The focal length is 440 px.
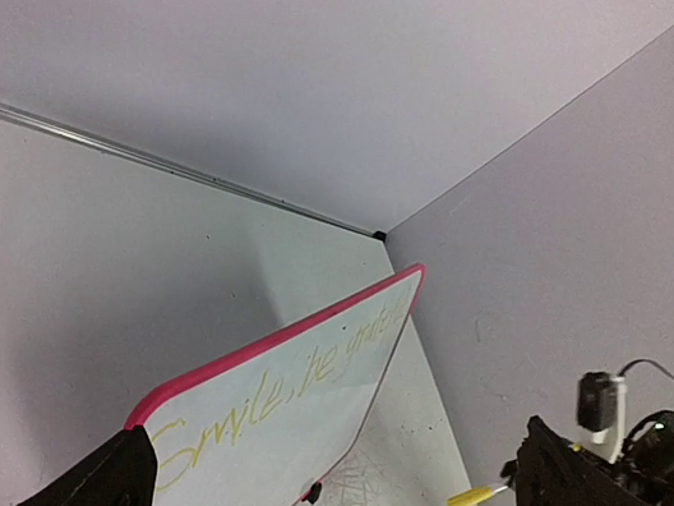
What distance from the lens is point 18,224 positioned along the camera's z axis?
383 millimetres

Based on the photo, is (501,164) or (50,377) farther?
(501,164)

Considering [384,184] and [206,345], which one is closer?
[206,345]

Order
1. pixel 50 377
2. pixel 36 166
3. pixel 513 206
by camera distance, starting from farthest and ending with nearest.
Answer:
pixel 513 206, pixel 36 166, pixel 50 377

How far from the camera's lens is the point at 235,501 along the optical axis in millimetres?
292

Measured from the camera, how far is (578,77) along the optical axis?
705 millimetres

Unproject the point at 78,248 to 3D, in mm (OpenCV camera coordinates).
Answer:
(-291, -3, 430)

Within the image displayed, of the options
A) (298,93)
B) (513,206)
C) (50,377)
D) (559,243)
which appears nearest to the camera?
(50,377)

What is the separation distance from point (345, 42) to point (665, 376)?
2.403 feet

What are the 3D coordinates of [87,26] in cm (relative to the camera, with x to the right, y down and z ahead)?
(-29.8, -26.6, 40.8)

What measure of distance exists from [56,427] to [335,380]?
0.856 feet

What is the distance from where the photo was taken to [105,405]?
36.6 centimetres

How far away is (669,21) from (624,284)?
0.540m

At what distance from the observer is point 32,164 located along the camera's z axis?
1.411 ft

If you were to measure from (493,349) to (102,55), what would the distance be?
32.11 inches

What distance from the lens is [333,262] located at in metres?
0.792

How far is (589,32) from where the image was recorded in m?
0.606

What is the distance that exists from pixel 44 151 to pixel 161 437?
1.468 feet

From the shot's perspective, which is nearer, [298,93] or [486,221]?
[298,93]

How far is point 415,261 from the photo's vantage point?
967mm

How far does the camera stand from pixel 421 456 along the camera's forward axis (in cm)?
67.6

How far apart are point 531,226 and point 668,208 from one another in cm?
27.5

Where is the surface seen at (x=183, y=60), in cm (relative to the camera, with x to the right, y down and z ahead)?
(-19.9, -24.6, 49.8)
